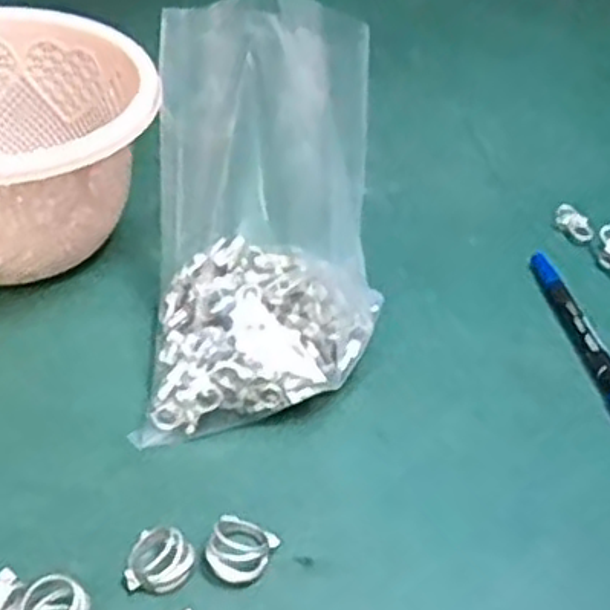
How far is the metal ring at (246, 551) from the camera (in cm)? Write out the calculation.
Edges: (253, 523), (221, 583)
Physical size ≈ 2.5 cm
Size in the image = sqrt((253 - 221)^2 + (583 - 523)^2) = 68 px
Focal length ≈ 920 px
Depth = focal length * physical size / size in the image = 920 * 2.5 / 68 = 33.8 cm
